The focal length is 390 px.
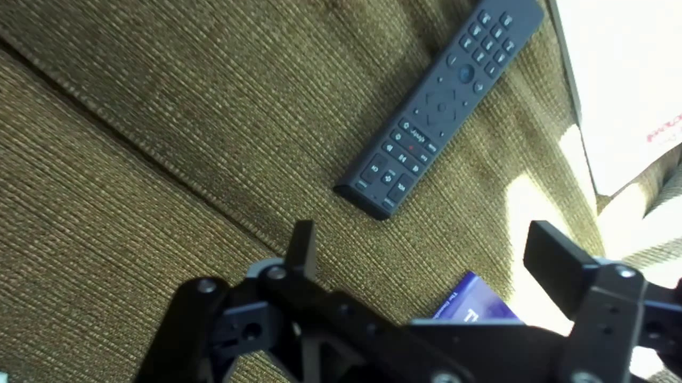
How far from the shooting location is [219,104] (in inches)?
8.93

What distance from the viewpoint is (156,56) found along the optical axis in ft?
0.689

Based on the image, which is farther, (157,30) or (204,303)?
(157,30)

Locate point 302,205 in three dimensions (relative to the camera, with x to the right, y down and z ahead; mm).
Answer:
(-28, 9, 261)

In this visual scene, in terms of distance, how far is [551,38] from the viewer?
288mm

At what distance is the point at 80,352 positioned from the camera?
225 mm

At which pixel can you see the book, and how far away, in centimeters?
(476, 302), 32.0 centimeters

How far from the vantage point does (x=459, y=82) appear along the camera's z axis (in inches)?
10.10

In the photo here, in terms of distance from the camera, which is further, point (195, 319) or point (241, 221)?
point (241, 221)

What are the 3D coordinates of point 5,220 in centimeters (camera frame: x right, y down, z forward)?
(-17.3, 1.4, 20.0)

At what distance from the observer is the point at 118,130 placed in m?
0.212

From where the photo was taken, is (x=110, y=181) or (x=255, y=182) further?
(x=255, y=182)

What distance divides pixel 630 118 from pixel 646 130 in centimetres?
2.4

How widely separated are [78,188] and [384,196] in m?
0.177

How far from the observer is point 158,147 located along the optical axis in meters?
0.221

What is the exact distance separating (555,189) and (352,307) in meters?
0.294

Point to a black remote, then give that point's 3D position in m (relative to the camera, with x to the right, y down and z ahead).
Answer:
(436,115), at (0.061, -0.051, 0.258)

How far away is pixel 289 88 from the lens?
9.33 inches

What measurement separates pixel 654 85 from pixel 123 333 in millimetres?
440
